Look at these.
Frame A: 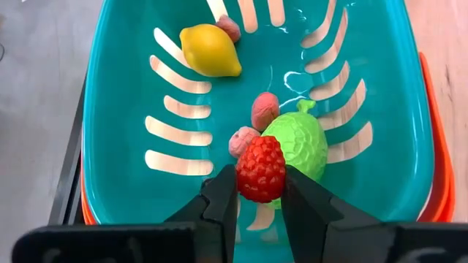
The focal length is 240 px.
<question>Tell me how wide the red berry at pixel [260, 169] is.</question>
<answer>about 20mm</answer>
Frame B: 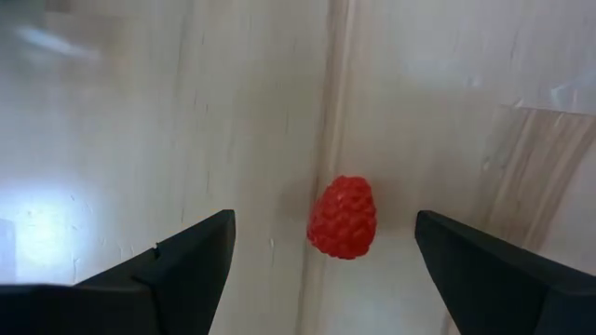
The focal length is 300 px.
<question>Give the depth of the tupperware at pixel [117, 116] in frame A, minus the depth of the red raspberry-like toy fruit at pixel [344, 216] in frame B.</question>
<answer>43mm</answer>
